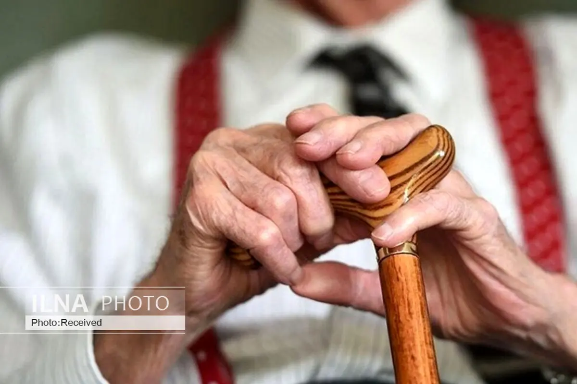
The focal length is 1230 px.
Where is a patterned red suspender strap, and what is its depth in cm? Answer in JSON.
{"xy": [524, 138], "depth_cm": 96.4}
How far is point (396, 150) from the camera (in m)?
0.700
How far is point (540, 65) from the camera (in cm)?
100.6
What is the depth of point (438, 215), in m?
0.694
